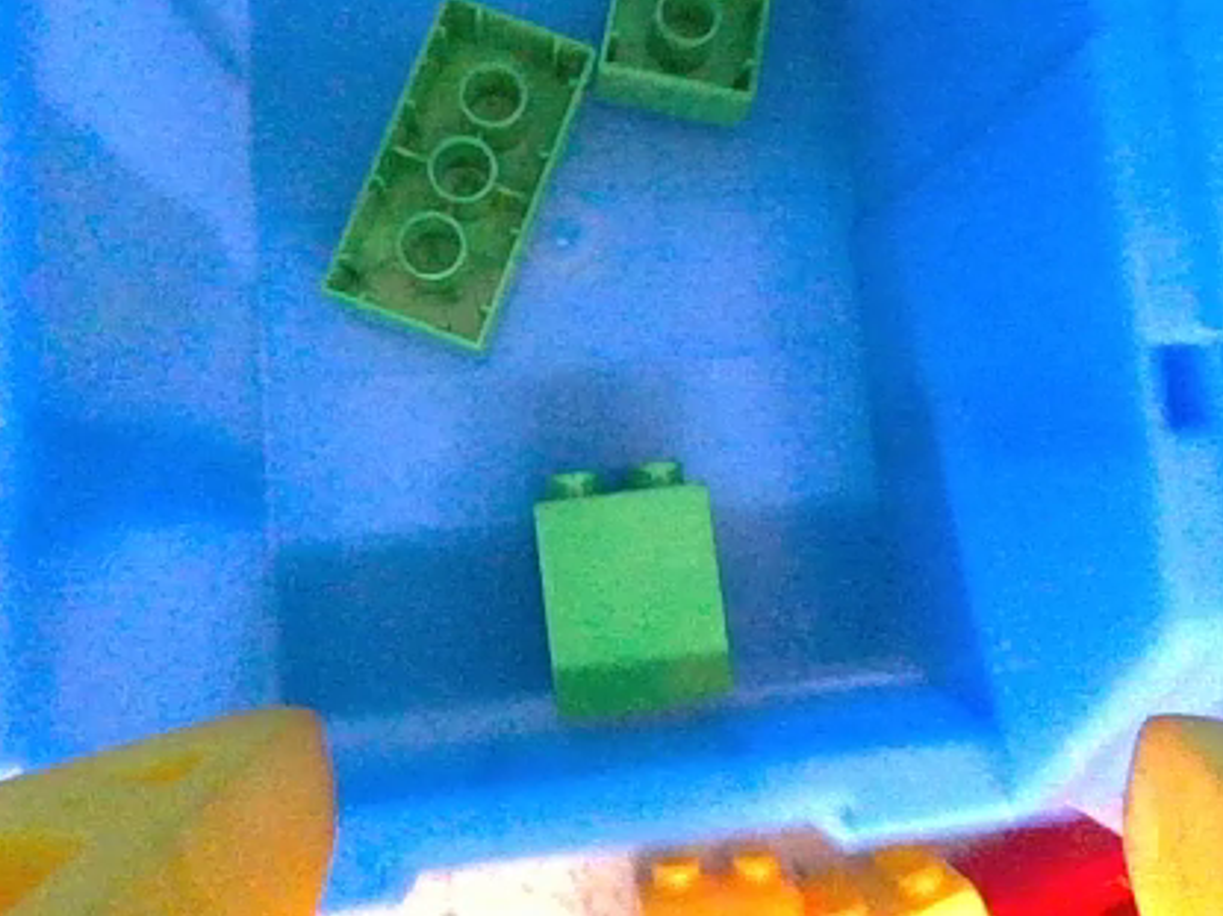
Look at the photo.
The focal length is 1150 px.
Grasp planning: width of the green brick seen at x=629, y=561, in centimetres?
3.0 cm

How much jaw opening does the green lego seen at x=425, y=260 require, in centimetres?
3.2 cm

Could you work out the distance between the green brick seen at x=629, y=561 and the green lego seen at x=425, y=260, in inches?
2.9 in

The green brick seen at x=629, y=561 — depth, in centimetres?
20.5 cm

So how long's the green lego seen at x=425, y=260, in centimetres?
6.3 cm

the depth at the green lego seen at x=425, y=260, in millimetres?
226 mm

